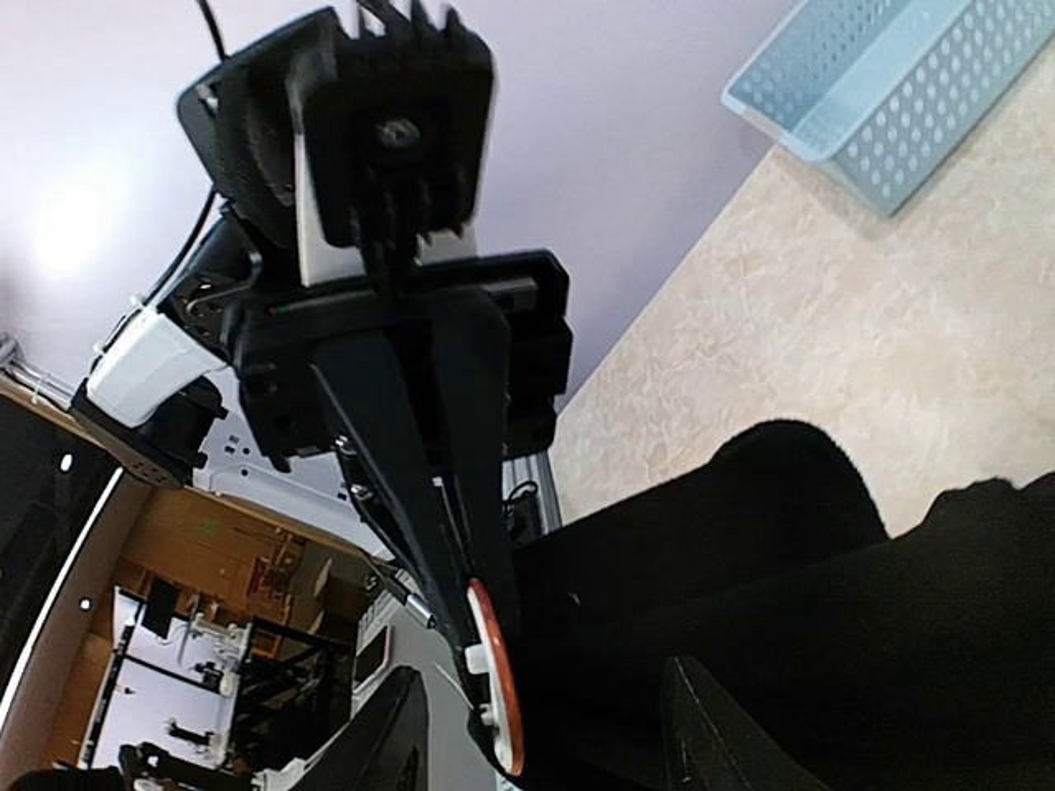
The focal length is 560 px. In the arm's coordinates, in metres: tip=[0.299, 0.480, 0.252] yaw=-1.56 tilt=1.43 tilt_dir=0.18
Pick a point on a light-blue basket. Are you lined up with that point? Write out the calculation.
Light-blue basket: at (928, 74)
Spot straight below the gripper: (925, 748)
Offset right in the image ≈ 0.245 m
Offset up in the image ≈ 0.288 m
Image right, in the arm's axes = (cos(yaw), sin(yaw)) = (cos(-1.56), sin(-1.56)) = (0.011, -1.000)
Image up, in the arm's axes = (-sin(yaw), cos(yaw)) = (1.000, 0.011)
Move = offset right * image right + offset up * image up = 0.245 * (0.011, -1.000) + 0.288 * (1.000, 0.011) = (0.291, -0.242) m
Target = tip + move = (0.299, 0.480) + (0.291, -0.242) = (0.590, 0.238) m
Length of the move = sqrt(0.291^2 + (-0.242)^2) = 0.378 m
Lined up (within 0.02 m)? 0.378 >= 0.02, so no
